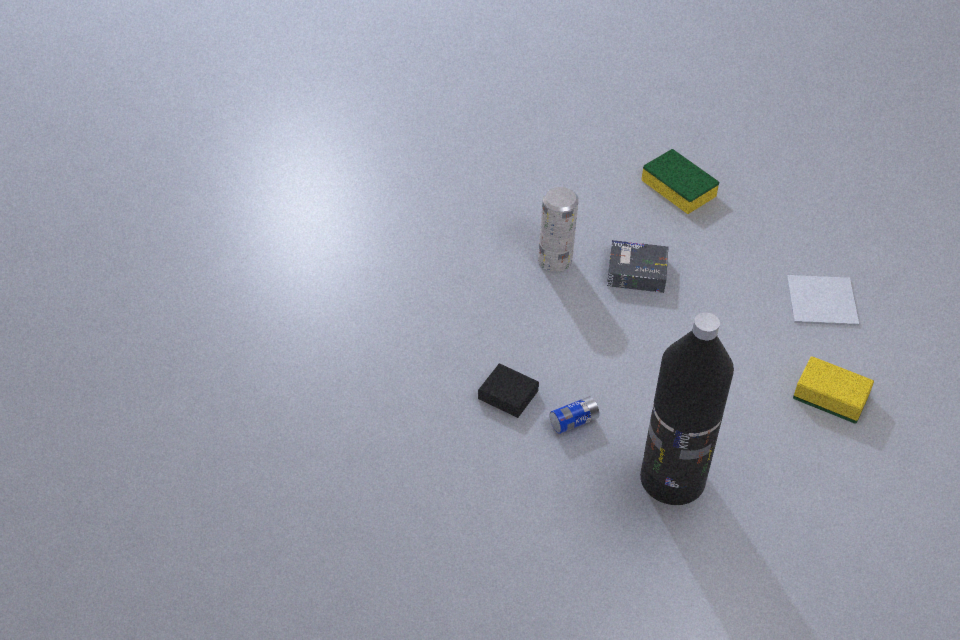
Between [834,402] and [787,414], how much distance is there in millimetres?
66

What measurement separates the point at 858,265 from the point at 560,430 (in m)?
0.589

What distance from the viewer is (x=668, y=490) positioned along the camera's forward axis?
1775 millimetres

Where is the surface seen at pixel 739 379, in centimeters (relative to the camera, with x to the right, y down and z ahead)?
(37.1, 8.5, 194.6)

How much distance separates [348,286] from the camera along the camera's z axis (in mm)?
2051

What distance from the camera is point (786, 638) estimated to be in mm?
1666

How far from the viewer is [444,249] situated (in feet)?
6.923

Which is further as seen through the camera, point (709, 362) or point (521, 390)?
point (521, 390)

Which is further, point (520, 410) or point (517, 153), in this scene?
point (517, 153)

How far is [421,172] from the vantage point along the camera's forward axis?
2.230 meters

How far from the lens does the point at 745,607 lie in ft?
5.558

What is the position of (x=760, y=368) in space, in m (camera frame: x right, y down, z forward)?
(0.405, 0.070, 1.961)

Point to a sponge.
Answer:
(680, 181)

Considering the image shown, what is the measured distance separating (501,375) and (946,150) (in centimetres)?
92.8

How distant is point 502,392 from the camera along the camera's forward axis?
6.202ft

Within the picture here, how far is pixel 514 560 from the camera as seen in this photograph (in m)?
1.732

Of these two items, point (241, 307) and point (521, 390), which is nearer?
point (521, 390)

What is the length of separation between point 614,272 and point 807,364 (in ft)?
1.042
